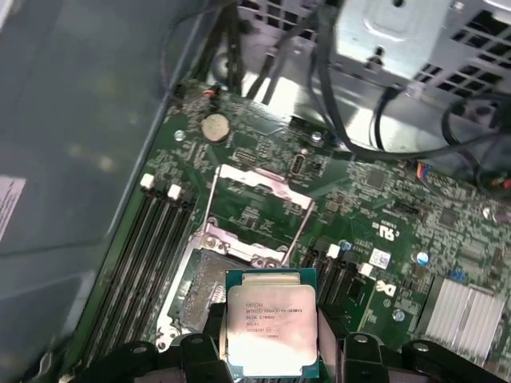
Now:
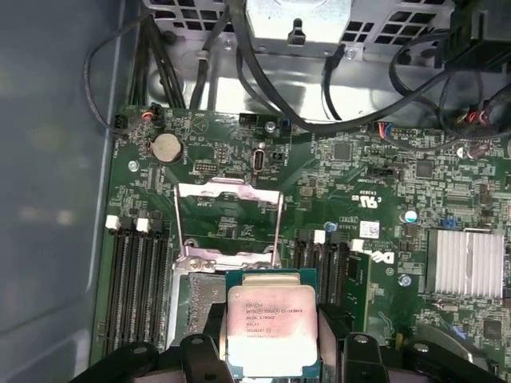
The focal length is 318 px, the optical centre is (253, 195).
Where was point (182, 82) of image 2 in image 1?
[245, 71]
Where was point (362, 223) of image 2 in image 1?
[374, 250]
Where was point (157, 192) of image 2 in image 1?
[194, 166]
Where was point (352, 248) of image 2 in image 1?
[360, 271]
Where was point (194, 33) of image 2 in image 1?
[271, 29]
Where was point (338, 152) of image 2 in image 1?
[372, 178]
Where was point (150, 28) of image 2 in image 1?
[231, 13]
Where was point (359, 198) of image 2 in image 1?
[379, 226]
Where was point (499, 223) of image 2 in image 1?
[503, 289]
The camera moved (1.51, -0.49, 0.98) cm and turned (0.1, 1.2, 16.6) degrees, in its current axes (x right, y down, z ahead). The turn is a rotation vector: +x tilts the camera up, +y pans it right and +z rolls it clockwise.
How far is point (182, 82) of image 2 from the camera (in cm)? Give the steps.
Match in image 1: (245, 71)
Lens distortion: small
Corrected for the turn = (245, 71) rotated by (-0.1, -1.2, -16.6) degrees = (203, 80)
Shift in x = 203 - 182 = 21 px
Pixels from centre = 203 - 253 = -50 px
Depth = (focal length * move right - pixels from centre * move ahead) / shift = (318 * 1.51 - (-50) * 0.98) / 21 = (480.18 - (-49)) / 21 = 529.18 / 21 = 25.2 cm
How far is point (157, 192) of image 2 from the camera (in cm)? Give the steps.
Match in image 1: (194, 166)
Lens distortion: small
Corrected for the turn = (194, 166) rotated by (-0.1, -1.2, -16.6) degrees = (181, 186)
Shift in x = 181 - 157 = 24 px
Pixels from centre = 181 - 253 = -72 px
Depth = (focal length * move right - pixels from centre * move ahead) / shift = (318 * 1.51 - (-72) * 0.98) / 24 = (480.18 - (-70.56)) / 24 = 550.74 / 24 = 22.9 cm
